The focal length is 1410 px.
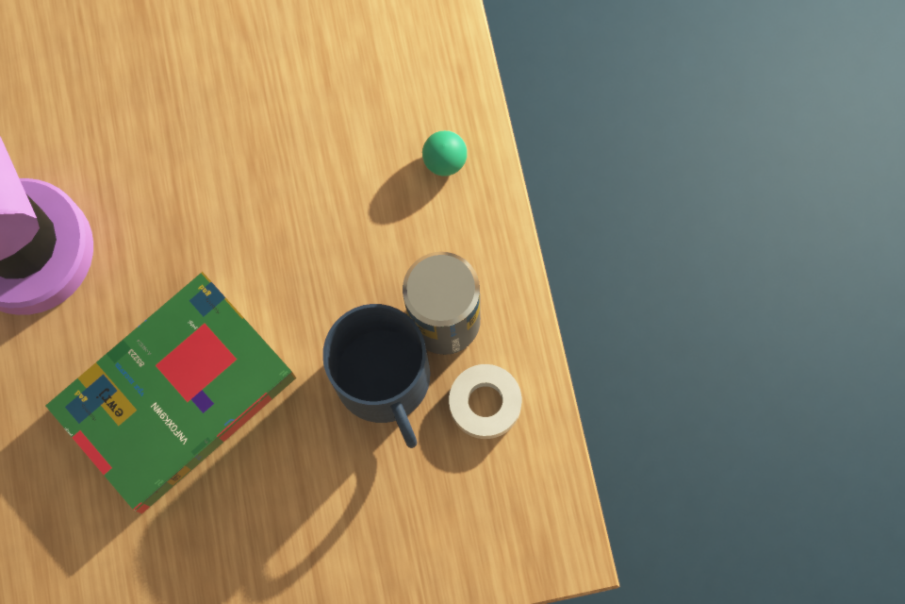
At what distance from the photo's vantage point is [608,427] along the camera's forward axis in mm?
2054

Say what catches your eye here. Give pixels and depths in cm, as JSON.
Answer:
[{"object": "mug", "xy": [378, 365], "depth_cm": 130.1}]

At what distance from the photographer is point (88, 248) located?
1.32m

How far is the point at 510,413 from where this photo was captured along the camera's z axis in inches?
50.07

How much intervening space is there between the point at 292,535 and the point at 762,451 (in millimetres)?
973

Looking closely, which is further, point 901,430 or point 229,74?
point 901,430

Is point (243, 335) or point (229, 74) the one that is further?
point (229, 74)

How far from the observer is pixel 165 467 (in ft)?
4.11

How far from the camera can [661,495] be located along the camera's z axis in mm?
2028

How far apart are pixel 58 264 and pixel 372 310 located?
30.4cm

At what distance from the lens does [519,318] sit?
1313 mm

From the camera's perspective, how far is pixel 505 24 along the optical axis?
87.18 inches

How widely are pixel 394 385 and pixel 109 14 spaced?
0.47m

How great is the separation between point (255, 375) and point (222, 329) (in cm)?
5.3

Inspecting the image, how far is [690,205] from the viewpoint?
2134mm

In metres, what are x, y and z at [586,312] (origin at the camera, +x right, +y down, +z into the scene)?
(0.200, 0.016, 2.097)

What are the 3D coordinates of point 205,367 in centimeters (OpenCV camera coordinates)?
(-22.4, 5.9, 127.5)

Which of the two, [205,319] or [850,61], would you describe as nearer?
[205,319]
